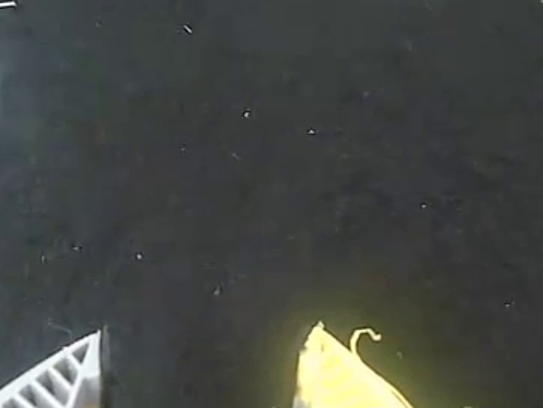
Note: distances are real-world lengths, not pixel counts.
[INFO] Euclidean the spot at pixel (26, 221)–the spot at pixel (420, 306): 13 centimetres
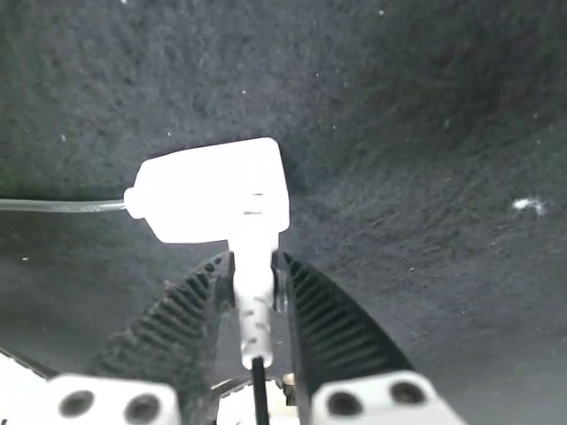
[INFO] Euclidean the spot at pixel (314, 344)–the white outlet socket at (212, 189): 6 centimetres
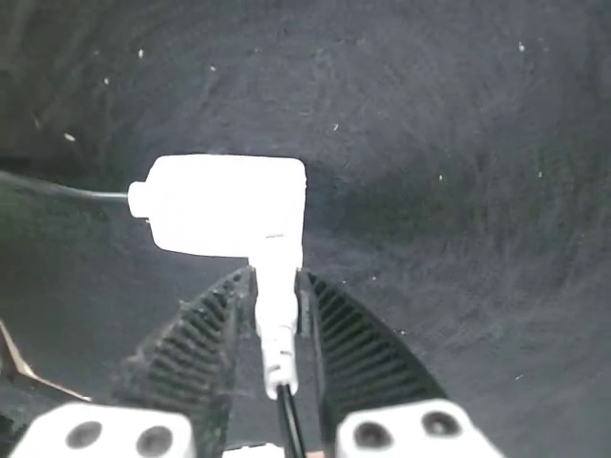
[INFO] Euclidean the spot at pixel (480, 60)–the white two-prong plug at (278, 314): 9 centimetres
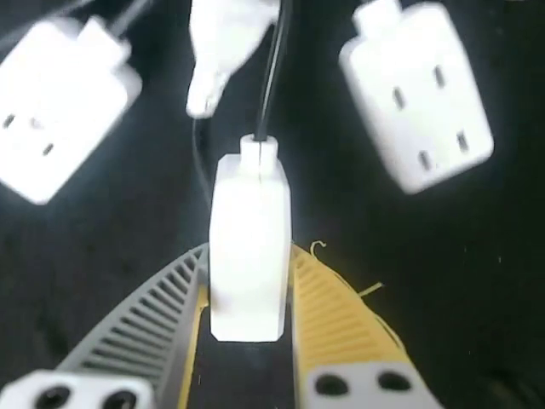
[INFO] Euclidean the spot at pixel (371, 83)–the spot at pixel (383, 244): 7 centimetres
